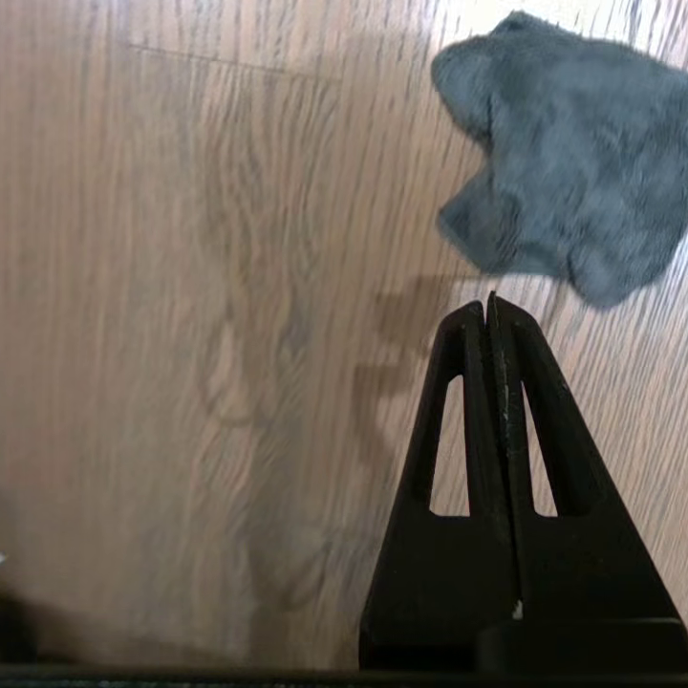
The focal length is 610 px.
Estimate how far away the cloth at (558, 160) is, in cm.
31.7
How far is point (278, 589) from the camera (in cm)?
44.4
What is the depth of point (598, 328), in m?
0.37
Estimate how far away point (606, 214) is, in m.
0.29
